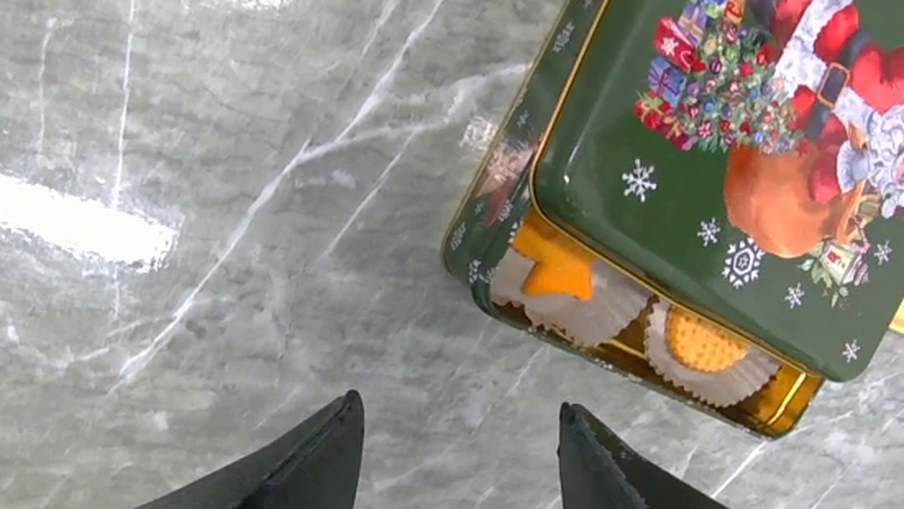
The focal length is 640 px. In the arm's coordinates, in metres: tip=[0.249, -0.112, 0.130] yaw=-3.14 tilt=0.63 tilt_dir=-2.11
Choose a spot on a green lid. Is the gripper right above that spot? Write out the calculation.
Green lid: pixel (770, 161)
Where the gripper would land: (364, 282)
Gap right in the picture: about 0.128 m
Gap up in the picture: about 0.050 m
Picture right, in the arm's axes = (cos(yaw), sin(yaw)) = (cos(-3.14), sin(-3.14)) = (-1.000, -0.002)
Picture up, in the arm's axes = (-sin(yaw), cos(yaw)) = (0.002, -1.000)
Move = gap right * picture right + gap up * picture up = 0.128 * (-1.000, -0.002) + 0.050 * (0.002, -1.000) = (-0.128, -0.050) m
Target = tip + move = (0.249, -0.112) + (-0.128, -0.050) = (0.121, -0.162) m
Length of the move = sqrt((-0.128)^2 + (-0.050)^2) = 0.137 m
Lined up (within 0.02 m)? 0.137 >= 0.02, so no
